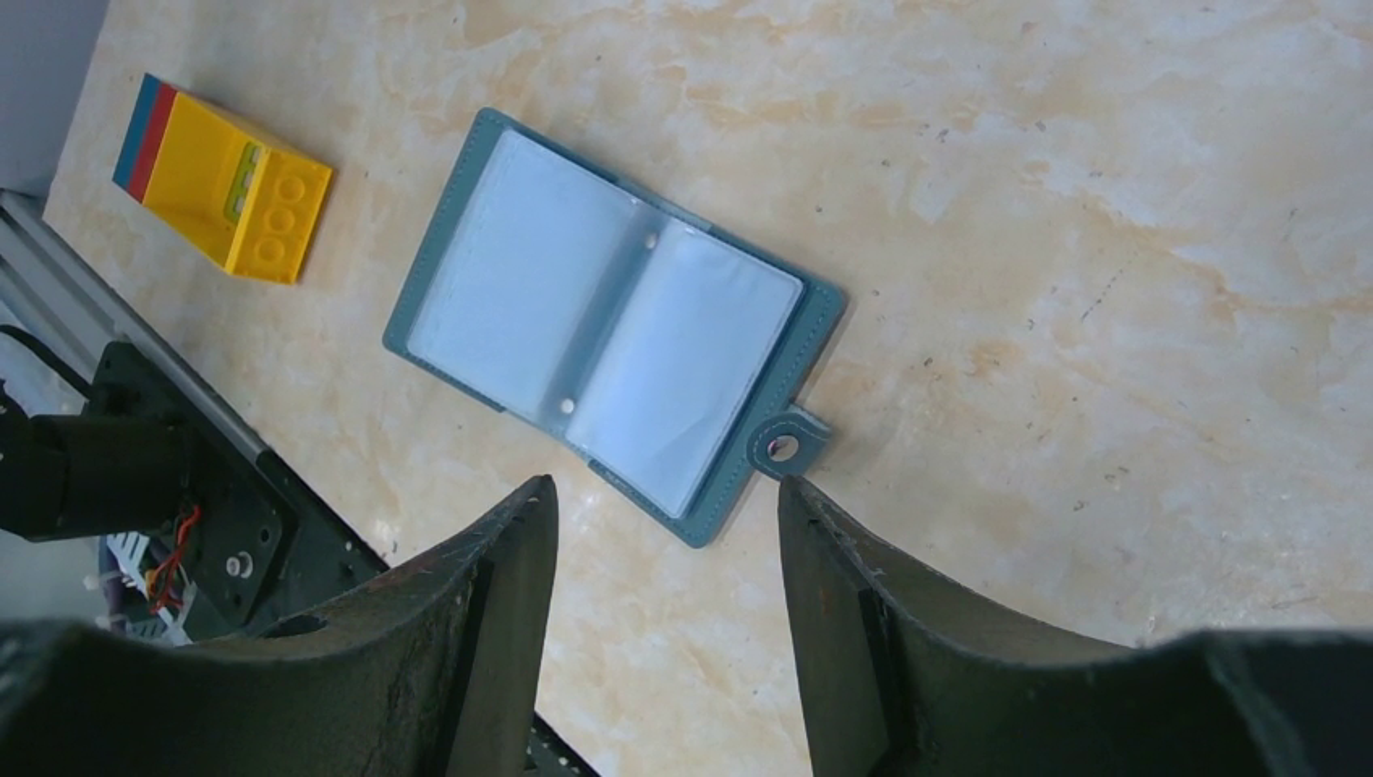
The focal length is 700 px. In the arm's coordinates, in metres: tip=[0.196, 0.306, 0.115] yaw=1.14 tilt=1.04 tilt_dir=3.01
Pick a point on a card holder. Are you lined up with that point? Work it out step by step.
Card holder: pixel (593, 311)
Spot straight below the gripper: (806, 482)
Offset right in the image ≈ -0.076 m
Offset up in the image ≈ 0.063 m
Image right, in the arm's axes = (cos(yaw), sin(yaw)) = (cos(1.14), sin(1.14)) = (0.418, 0.909)
Image up, in the arm's axes = (-sin(yaw), cos(yaw)) = (-0.909, 0.418)
Move = offset right × image right + offset up × image up = -0.076 × (0.418, 0.909) + 0.063 × (-0.909, 0.418) = (-0.089, -0.043) m
Target = tip + move = (0.196, 0.306) + (-0.089, -0.043) = (0.107, 0.263) m
Length of the move = √((-0.089)² + (-0.043)²) = 0.099 m
Lined up (within 0.02 m)? 0.099 ≥ 0.02, so no
